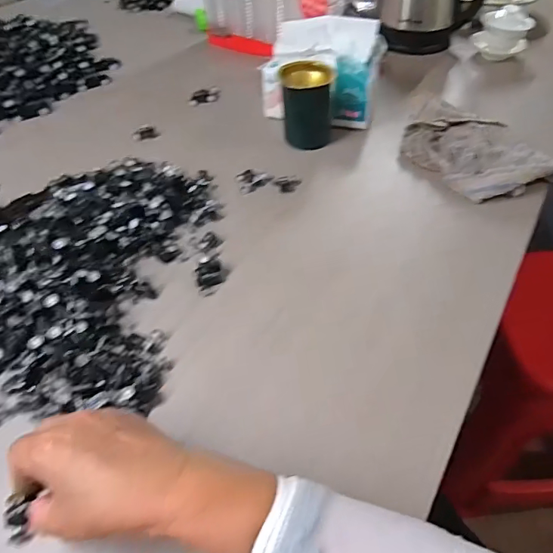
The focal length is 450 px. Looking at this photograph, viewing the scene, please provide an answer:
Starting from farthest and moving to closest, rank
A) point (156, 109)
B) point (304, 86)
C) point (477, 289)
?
point (156, 109) > point (304, 86) > point (477, 289)

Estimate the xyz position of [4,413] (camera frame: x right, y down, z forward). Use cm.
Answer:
(-22.7, 11.4, 41.7)

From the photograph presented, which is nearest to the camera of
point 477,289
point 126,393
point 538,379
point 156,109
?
point 126,393

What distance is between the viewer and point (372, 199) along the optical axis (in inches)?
22.13

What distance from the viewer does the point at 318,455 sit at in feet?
1.197

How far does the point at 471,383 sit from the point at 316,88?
16.73 inches

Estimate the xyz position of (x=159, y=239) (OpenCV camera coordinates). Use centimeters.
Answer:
(-12.9, -4.3, 52.0)

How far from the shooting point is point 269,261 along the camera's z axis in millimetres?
499

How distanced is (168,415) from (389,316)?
22.1 centimetres

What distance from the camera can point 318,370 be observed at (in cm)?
41.1

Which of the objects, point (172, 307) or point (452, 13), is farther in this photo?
point (452, 13)

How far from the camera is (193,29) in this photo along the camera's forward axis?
2.990ft

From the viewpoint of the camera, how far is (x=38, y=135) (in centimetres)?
71.4

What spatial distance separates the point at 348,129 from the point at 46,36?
1.912 feet

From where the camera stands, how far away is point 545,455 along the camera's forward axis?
103.4cm

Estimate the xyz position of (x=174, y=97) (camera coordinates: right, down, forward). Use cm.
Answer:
(-17.5, -31.2, 78.0)

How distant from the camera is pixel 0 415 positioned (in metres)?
0.416

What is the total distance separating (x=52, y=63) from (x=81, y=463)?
711mm

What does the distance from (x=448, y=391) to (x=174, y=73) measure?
71.8 centimetres

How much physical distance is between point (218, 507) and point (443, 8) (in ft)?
2.888

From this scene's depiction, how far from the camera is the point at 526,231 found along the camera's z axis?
1.604 feet

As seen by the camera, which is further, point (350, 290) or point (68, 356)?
point (350, 290)
